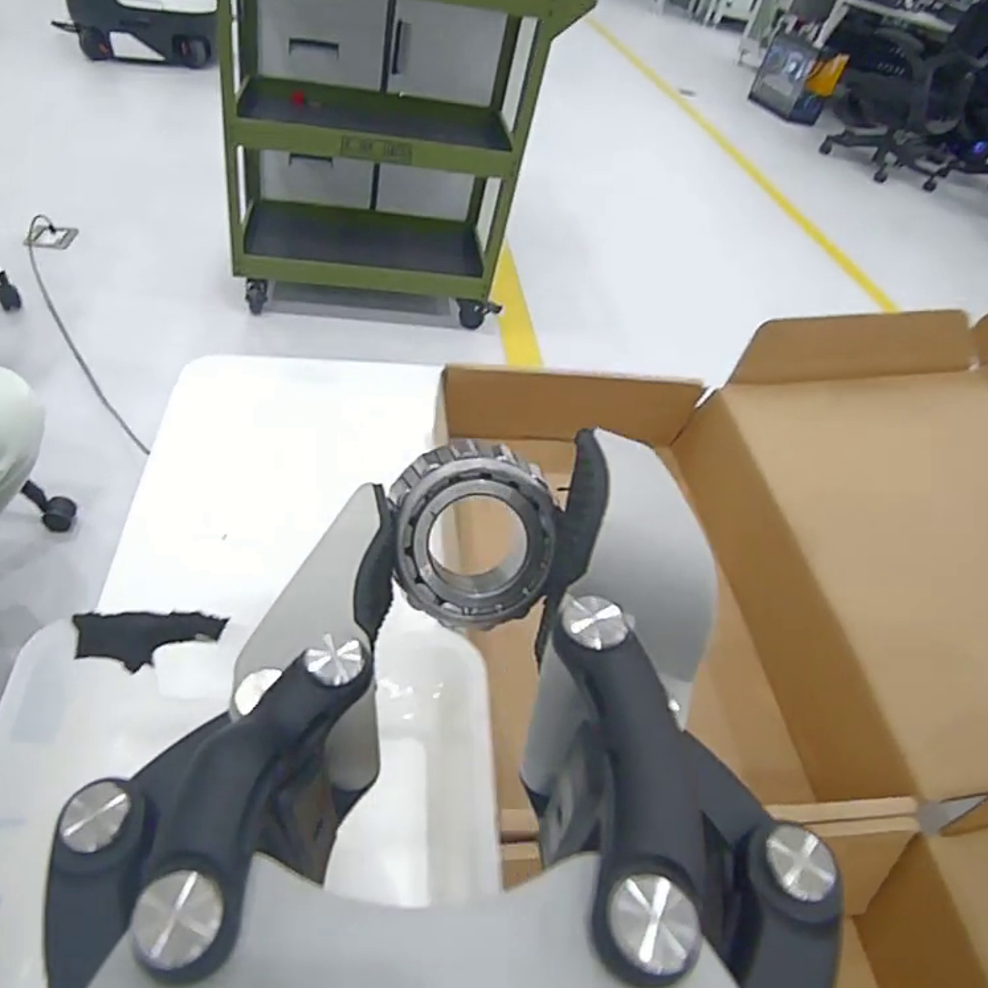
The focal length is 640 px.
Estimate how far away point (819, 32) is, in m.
3.04
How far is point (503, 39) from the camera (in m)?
1.47
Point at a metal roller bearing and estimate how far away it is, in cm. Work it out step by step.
Pixel: (461, 470)
Endpoints: (467, 439), (482, 627)
Apparent size = √((482 − 467)² + (627 − 439)²) = 189 px
Actual size ≈ 3.9 cm
Distance from the camera = focal length × actual size / apparent size = 640 × 3.9 / 189 = 13.2 cm
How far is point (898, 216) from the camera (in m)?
2.63
